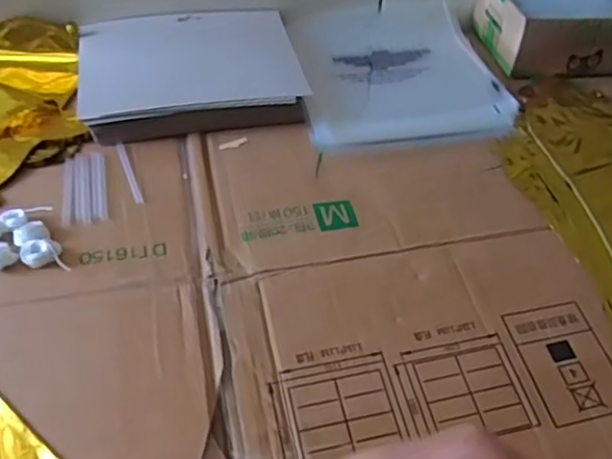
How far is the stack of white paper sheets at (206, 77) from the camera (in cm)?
61.5
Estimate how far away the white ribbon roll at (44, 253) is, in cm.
45.0
